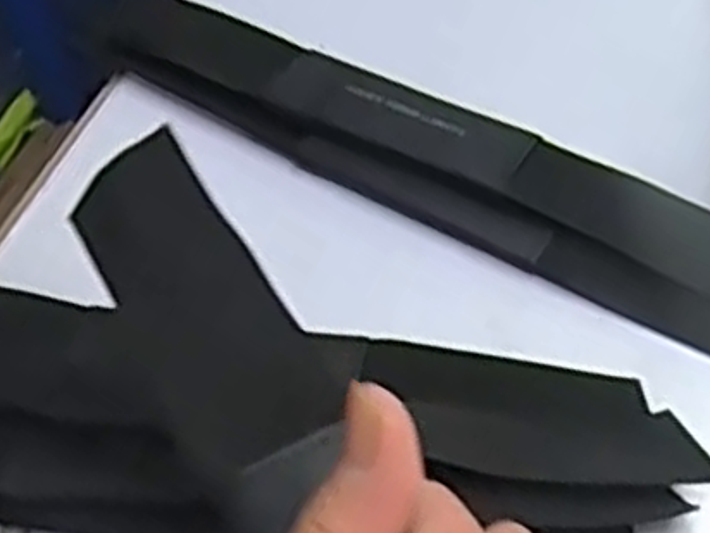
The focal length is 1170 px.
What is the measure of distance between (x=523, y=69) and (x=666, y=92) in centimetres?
5.9

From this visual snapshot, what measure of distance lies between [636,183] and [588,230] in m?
0.03

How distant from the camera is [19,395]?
39.1cm

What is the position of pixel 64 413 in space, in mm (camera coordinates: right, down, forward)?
(-94, 47, 386)

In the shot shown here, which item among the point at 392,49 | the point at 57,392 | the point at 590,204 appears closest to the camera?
the point at 57,392

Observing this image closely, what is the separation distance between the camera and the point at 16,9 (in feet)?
4.16

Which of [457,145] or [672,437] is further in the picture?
[457,145]

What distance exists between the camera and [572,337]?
0.41m

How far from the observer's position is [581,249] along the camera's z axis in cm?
42.4

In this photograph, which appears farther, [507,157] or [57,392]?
[507,157]

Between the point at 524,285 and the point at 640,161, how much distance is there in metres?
0.07

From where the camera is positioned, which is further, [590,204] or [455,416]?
[590,204]

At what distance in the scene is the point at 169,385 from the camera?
378 mm

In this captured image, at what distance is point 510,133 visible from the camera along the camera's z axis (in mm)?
448

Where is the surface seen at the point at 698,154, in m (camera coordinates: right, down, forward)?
(0.133, -0.043, 0.445)

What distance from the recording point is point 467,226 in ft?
1.43

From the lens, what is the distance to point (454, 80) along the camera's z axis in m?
0.48

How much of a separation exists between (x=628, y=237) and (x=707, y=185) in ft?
0.14

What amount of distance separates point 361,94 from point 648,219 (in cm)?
12.5

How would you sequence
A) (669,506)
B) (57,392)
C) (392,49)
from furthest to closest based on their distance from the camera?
1. (392,49)
2. (57,392)
3. (669,506)

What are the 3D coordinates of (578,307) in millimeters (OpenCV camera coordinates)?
(81, 15, 419)

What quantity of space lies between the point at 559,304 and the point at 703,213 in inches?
2.54

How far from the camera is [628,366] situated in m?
0.40
